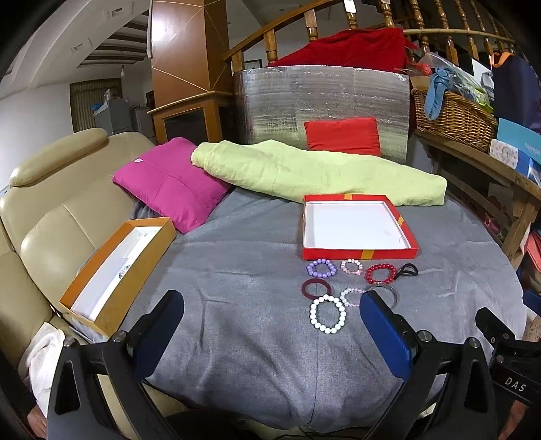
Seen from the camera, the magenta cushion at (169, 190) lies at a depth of five hundred eighty millimetres.
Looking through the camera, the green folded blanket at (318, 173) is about six hundred forty millimetres away.
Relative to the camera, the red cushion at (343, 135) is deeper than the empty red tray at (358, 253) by five hundred seventy-nine millimetres.
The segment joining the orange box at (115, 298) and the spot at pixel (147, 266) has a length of one hundred twenty-five millimetres.
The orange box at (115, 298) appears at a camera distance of three hundred twenty-three millimetres.
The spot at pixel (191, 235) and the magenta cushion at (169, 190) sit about one hundred seventy millimetres from each other.
